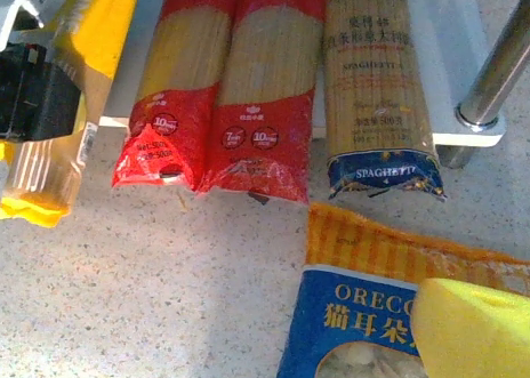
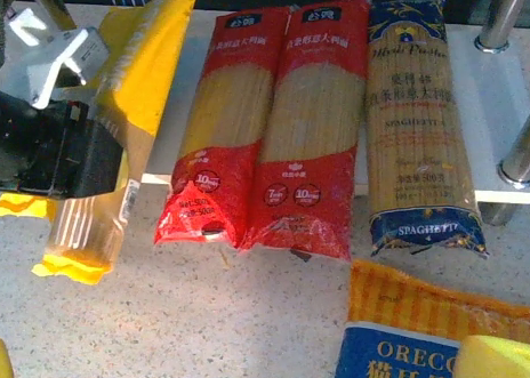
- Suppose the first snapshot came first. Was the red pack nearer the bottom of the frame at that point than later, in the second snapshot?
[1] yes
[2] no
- [2] no
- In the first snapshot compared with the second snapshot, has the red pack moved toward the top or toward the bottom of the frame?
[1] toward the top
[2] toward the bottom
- [1] toward the top
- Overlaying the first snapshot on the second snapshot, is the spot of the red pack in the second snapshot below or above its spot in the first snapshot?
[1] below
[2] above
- [1] below
